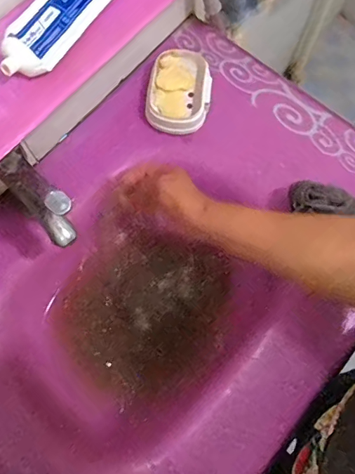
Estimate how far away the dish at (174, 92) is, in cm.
64.3
